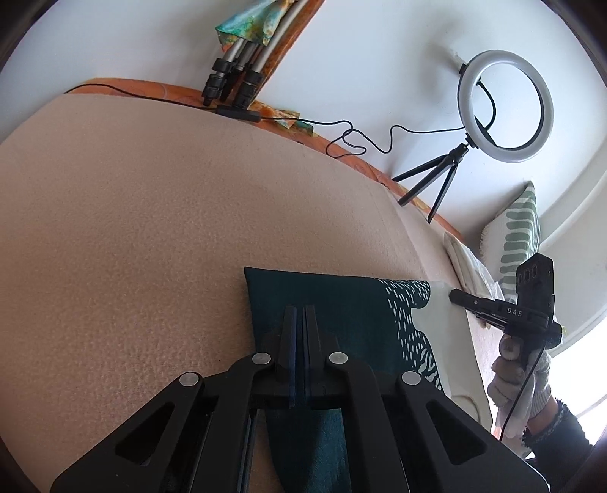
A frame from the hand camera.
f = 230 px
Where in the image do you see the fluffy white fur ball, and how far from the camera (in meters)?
I can't see the fluffy white fur ball here.
Depth reading at the folded tripod?
About 0.264 metres
Is a beige blanket visible?
Yes
